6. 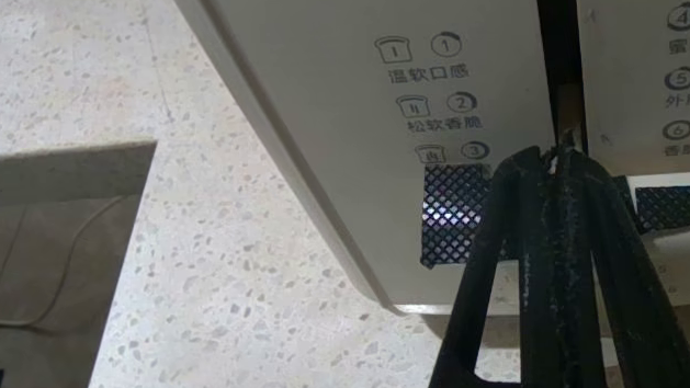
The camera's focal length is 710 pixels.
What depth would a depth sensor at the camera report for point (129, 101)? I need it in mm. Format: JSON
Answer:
{"estimate_mm": 323}
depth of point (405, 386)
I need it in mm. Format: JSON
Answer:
{"estimate_mm": 219}
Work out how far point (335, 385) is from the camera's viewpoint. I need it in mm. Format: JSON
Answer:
{"estimate_mm": 227}
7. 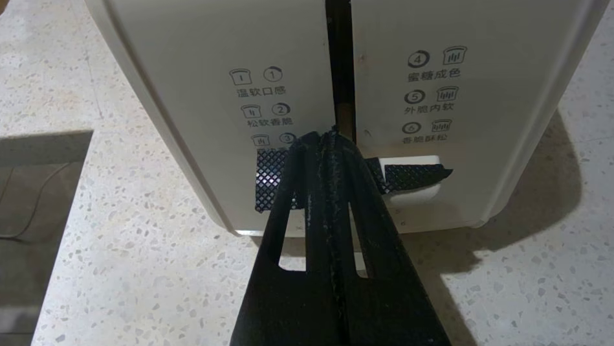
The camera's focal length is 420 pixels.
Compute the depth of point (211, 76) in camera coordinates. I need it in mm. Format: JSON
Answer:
{"estimate_mm": 104}
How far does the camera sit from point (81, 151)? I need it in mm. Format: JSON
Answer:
{"estimate_mm": 295}
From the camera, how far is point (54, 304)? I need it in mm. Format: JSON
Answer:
{"estimate_mm": 218}
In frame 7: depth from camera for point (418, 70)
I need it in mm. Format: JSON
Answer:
{"estimate_mm": 104}
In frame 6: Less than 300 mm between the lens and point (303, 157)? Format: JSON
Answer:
{"estimate": true}
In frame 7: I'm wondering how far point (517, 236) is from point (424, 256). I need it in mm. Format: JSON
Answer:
{"estimate_mm": 47}
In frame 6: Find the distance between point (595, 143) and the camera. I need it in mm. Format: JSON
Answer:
{"estimate_mm": 118}
